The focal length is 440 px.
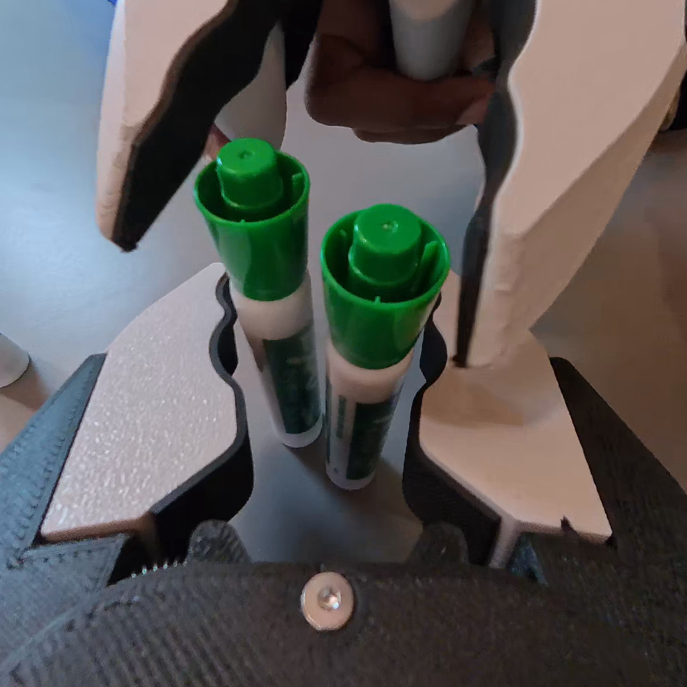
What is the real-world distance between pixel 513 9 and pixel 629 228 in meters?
0.19

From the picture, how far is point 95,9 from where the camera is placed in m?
0.33

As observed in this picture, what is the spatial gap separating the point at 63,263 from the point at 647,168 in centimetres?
31.3

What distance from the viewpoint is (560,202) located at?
6.0 cm

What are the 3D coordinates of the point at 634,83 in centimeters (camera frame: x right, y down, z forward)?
(4.1, -3.7, 6.0)

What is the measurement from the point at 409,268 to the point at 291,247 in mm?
22

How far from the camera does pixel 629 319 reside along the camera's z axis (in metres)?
0.20

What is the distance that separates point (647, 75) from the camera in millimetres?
60

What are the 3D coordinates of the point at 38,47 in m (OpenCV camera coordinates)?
(-0.225, -0.219, 0.297)

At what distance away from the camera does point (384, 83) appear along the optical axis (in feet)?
0.42

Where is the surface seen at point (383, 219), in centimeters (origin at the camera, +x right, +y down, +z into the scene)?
(0.5, -1.8, 6.1)

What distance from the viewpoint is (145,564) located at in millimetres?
67

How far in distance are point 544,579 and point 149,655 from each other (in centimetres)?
4.7

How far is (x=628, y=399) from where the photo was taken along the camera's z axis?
18.0 centimetres

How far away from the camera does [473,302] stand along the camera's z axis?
2.57 inches

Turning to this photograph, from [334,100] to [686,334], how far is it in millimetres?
177

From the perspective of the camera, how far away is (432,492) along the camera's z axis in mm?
75

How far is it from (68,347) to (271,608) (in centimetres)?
17.2
